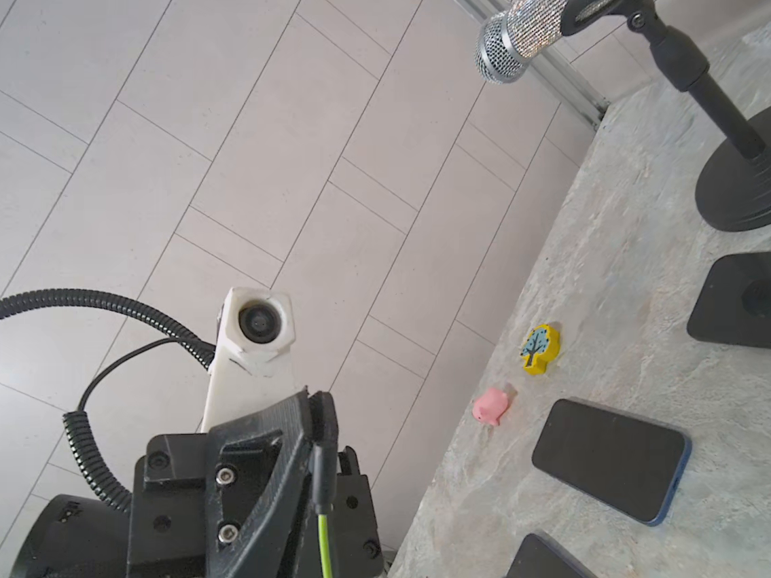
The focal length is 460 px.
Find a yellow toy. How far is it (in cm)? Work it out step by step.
Location: (538, 354)
Edges: (529, 373), (551, 326)
Size in pixels = √((551 − 529)² + (373 − 326)²) = 52 px
Actual size ≈ 5.7 cm
Distance from the camera = focal length × actual size ÷ size in pixels = 460 × 5.7 ÷ 52 = 50.4 cm
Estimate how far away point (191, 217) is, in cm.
57.1
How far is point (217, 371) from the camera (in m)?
0.236
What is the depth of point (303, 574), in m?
0.179
